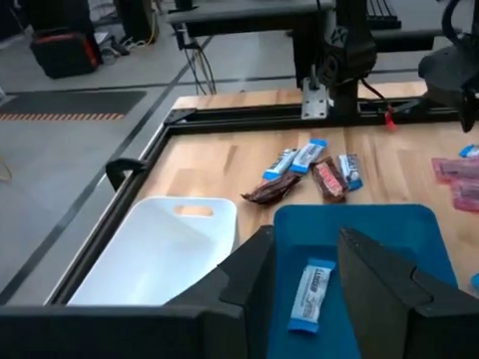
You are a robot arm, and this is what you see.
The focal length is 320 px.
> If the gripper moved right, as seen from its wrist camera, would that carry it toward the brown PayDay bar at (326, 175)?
yes
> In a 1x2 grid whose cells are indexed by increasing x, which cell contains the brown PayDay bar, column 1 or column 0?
column 1
